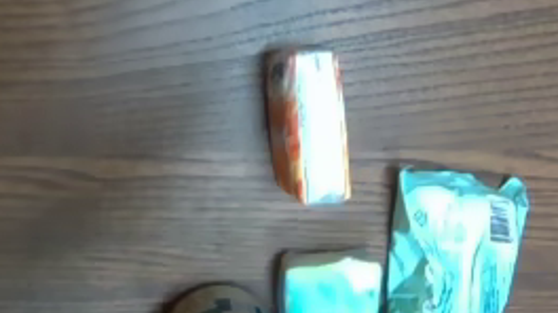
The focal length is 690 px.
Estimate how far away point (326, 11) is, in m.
0.381
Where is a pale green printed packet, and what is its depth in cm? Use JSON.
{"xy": [457, 216], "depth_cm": 37.1}
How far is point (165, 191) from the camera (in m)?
0.375
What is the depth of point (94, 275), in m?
0.372
